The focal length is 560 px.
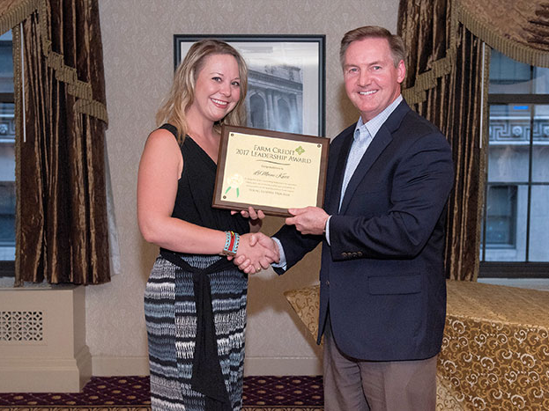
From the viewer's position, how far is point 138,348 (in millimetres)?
4182

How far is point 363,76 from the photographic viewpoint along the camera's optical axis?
208cm

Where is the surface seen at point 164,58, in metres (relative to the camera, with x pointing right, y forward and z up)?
(-0.79, 4.03, 1.06)

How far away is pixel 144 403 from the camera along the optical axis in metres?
3.66

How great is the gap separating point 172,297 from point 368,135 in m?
0.95

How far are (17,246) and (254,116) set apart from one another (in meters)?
1.88

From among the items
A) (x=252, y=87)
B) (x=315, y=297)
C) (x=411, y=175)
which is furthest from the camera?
(x=252, y=87)

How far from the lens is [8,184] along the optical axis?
4222 millimetres

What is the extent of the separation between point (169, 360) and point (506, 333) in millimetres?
1570

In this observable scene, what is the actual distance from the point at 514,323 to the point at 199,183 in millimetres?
1608

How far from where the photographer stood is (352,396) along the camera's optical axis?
216 cm

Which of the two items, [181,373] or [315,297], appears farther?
[315,297]

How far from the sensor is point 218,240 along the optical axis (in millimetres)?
2057

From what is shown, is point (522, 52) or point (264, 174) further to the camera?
point (522, 52)

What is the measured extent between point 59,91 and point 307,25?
1.79 m

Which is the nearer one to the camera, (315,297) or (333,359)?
(333,359)

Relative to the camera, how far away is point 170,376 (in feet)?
6.75

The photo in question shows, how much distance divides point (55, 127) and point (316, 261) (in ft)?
6.79

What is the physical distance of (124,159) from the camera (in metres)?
4.08

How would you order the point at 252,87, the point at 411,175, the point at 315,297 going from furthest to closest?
the point at 252,87, the point at 315,297, the point at 411,175

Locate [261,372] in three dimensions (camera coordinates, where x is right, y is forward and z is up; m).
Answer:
(-0.10, 4.20, -1.25)

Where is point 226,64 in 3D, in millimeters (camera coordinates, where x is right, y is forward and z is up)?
(-184, 2173, 544)

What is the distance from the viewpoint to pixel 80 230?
3.85 m
